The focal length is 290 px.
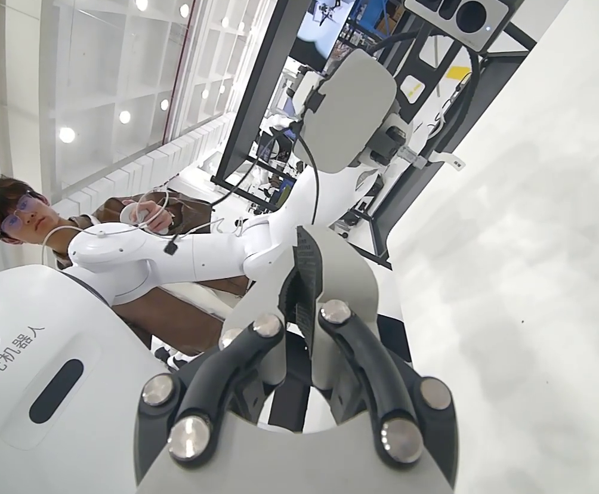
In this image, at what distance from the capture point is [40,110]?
2.506 m

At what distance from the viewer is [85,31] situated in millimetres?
2636

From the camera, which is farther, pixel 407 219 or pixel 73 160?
pixel 73 160

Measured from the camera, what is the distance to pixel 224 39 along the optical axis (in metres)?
4.702

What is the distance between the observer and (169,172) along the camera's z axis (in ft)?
15.896

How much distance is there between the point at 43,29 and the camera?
2.137 m

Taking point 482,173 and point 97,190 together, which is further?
point 97,190

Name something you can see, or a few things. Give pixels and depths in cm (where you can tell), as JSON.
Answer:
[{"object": "bench", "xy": [530, 273], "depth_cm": 28.5}, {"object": "zip tie", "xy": [317, 190]}]

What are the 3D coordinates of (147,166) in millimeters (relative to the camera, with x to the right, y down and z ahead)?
(-2290, -1158, 4217)

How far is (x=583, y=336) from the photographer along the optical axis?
21.9cm

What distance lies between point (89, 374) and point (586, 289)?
0.503m

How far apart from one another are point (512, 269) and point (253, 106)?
806 mm

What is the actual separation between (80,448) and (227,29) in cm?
580.9

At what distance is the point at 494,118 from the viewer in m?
0.435

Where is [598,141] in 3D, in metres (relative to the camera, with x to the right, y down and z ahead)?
(0.300, -0.104, 0.260)

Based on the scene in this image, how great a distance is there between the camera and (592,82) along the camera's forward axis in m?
0.285

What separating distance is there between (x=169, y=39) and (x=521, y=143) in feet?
16.214
